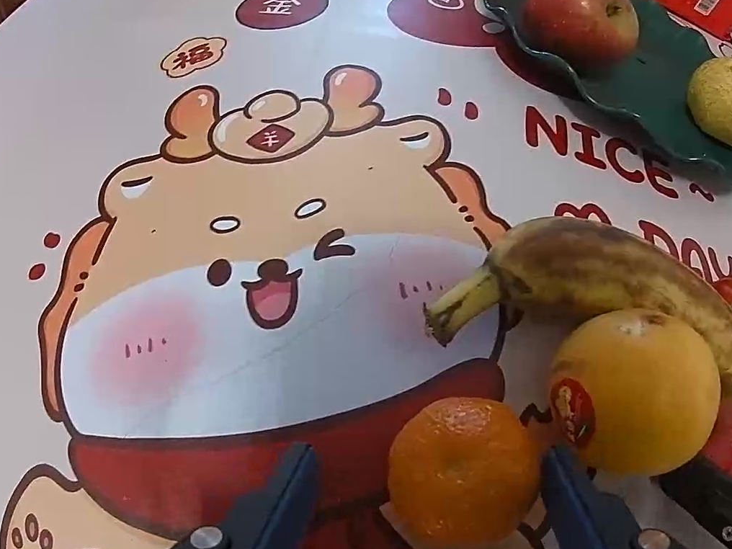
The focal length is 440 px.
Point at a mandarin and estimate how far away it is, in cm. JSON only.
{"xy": [463, 470], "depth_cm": 10.2}
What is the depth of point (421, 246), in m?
0.158
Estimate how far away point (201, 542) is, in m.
0.071
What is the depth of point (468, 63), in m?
0.205
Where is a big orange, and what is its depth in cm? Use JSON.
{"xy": [637, 391], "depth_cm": 10.8}
